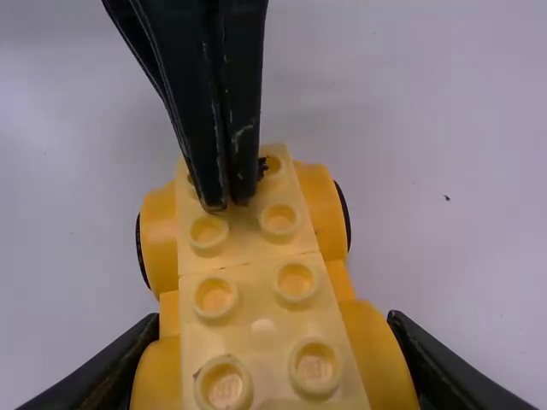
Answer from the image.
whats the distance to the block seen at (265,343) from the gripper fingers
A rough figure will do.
3 centimetres

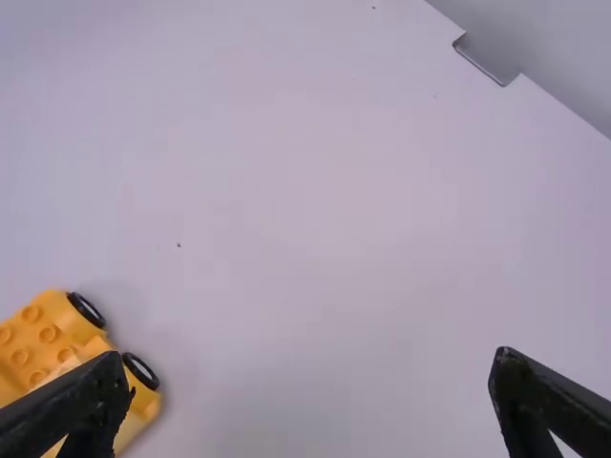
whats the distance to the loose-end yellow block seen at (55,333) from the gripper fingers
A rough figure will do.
17 centimetres

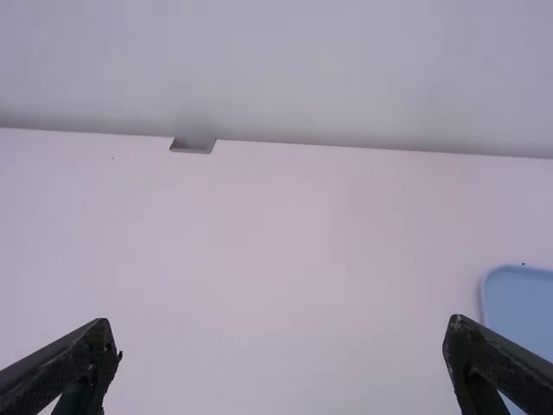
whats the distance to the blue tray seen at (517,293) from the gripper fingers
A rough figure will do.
33 centimetres

